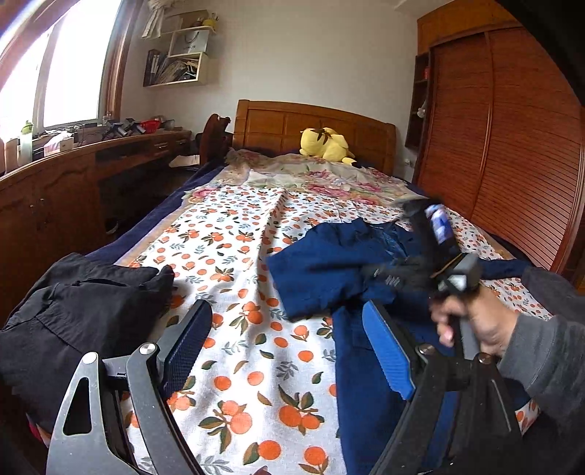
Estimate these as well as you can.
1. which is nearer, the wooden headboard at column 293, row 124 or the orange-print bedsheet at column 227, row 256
The orange-print bedsheet
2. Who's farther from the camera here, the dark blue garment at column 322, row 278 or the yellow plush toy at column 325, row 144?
The yellow plush toy
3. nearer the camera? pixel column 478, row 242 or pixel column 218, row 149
Pixel column 478, row 242
